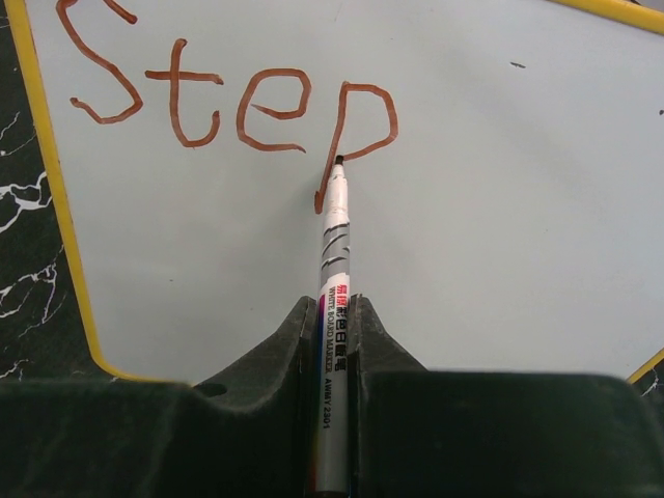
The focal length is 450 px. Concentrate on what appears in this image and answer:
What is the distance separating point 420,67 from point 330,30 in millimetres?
36

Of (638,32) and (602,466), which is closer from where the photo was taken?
(602,466)

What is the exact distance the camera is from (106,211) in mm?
219

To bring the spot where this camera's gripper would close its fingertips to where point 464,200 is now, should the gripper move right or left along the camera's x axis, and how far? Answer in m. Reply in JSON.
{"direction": "right", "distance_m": 0.060}

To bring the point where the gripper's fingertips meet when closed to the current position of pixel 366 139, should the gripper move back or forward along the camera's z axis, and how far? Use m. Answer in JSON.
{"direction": "forward", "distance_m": 0.038}

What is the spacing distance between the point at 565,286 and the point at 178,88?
210 mm

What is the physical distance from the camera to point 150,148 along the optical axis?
0.20 meters

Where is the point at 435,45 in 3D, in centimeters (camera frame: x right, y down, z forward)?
(3.8, -7.4, 16.1)

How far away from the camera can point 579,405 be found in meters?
0.03

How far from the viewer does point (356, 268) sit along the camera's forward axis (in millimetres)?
235

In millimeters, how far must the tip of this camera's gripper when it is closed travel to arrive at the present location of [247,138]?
86

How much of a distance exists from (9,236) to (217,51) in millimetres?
250

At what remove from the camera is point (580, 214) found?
20.4 cm

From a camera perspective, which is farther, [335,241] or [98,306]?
[98,306]

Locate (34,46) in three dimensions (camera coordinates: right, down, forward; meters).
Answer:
(-0.109, -0.074, 0.171)

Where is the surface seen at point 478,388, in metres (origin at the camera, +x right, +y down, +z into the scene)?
(0.011, 0.010, 0.033)

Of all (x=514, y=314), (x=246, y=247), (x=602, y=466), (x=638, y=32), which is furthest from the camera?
(x=514, y=314)

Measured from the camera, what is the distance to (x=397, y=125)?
0.18m

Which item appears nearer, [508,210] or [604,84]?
[604,84]

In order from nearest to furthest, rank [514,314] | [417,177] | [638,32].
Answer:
[638,32] < [417,177] < [514,314]

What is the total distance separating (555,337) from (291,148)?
0.635 ft

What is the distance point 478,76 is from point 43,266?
0.31 metres

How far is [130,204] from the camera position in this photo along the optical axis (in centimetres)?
21.7

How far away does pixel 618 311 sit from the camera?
0.24 metres

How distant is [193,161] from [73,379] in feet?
0.70

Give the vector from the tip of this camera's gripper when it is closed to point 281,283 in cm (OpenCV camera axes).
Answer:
(-2.8, 0.0, 9.7)

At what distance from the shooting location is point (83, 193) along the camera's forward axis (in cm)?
21.3
